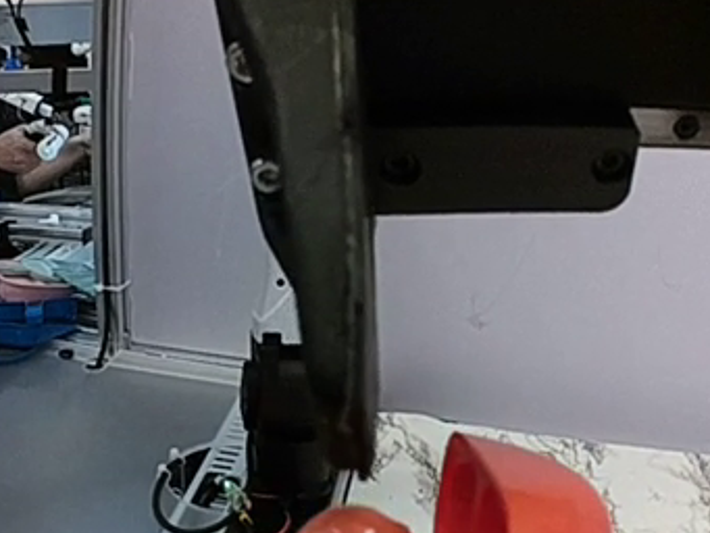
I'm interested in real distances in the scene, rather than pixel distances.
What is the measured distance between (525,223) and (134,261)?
16.41 inches

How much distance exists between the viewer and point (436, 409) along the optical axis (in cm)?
76.9

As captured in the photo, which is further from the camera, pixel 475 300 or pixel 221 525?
pixel 475 300

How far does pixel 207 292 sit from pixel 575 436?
43.5 cm

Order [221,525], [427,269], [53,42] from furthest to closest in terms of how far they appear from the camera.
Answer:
[53,42]
[427,269]
[221,525]

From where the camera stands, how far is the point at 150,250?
75.8cm

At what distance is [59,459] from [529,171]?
22.03 inches

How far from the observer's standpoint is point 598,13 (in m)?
0.117

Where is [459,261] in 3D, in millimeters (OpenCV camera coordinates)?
(105, -6, 719)

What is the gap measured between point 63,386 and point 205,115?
0.312m

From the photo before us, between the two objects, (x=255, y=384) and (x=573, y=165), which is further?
(x=255, y=384)

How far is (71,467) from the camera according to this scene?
0.564 metres

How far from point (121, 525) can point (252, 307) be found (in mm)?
313

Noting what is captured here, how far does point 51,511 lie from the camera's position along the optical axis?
0.508 m

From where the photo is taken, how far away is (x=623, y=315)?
2.329 feet

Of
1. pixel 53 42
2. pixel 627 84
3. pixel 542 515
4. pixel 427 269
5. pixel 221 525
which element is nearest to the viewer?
pixel 542 515

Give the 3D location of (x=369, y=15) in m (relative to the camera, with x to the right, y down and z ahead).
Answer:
(0.003, -0.044, 0.122)

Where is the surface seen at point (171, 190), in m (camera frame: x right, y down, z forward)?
(-0.191, -0.081, 0.733)

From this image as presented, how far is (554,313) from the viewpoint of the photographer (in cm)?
72.0

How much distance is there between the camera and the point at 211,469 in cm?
59.2

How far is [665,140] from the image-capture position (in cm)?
13.5

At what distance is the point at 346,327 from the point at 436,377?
27.80 inches

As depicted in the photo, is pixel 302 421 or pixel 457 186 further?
pixel 302 421
